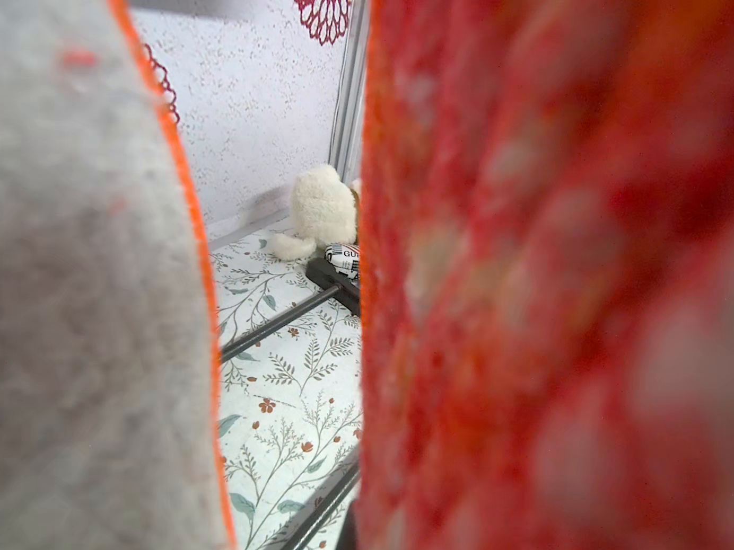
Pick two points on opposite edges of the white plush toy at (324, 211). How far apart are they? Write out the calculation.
True span ≈ 13.6 cm
Opposite edges: (305, 257), (339, 178)
Span in pixels = √((339 − 305)² + (257 − 178)²) = 86 px
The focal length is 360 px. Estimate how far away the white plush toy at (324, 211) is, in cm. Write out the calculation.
Distance = focal length × true span ÷ span in pixels = 360 × 13.6 ÷ 86 = 56.9 cm
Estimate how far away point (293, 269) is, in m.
0.533
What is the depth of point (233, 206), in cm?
55.2
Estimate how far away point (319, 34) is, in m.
0.536
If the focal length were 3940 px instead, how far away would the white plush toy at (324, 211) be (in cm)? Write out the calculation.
Distance = focal length × true span ÷ span in pixels = 3940 × 13.6 ÷ 86 = 623.1 cm
